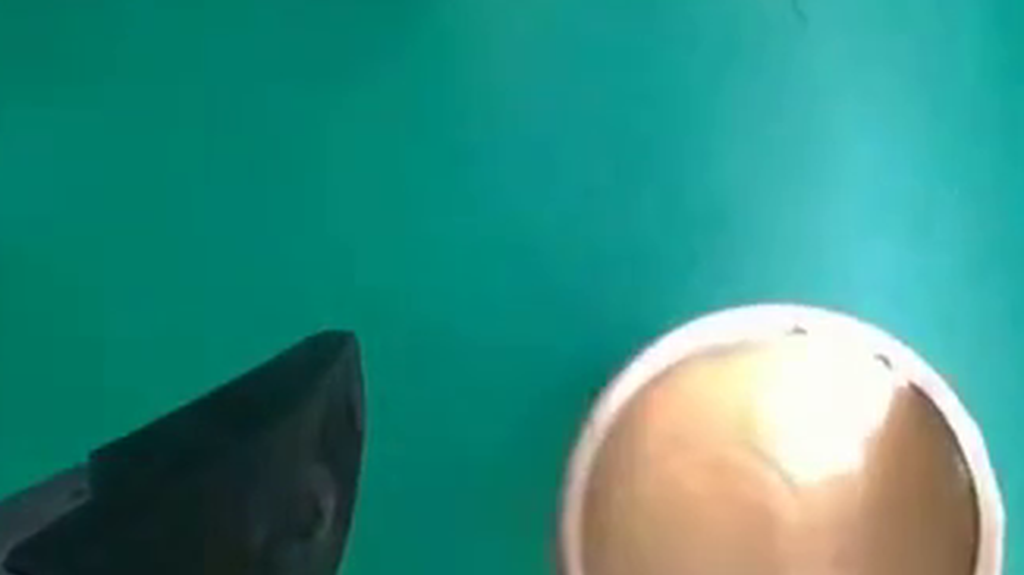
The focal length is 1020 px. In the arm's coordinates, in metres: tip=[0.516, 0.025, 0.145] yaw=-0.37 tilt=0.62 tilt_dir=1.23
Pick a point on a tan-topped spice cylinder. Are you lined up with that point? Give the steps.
Tan-topped spice cylinder: at (783, 510)
Going straight down, the gripper lands at: (705, 394)
Offset right in the image ≈ 0.010 m
Offset up in the image ≈ -0.015 m
Image right, in the arm's axes = (cos(yaw), sin(yaw)) = (cos(-0.37), sin(-0.37)) = (0.932, -0.362)
Image up, in the arm's axes = (-sin(yaw), cos(yaw)) = (0.362, 0.932)
Move = offset right · image right + offset up · image up = 0.010 · (0.932, -0.362) + (-0.015) · (0.362, 0.932) = (0.004, -0.018) m
New position = tip + move = (0.516, 0.025) + (0.004, -0.018) = (0.520, 0.007) m
Length of the move = √(0.004² + (-0.018)²) = 0.018 m
Lined up (within 0.02 m)? 0.018 < 0.02, so yes
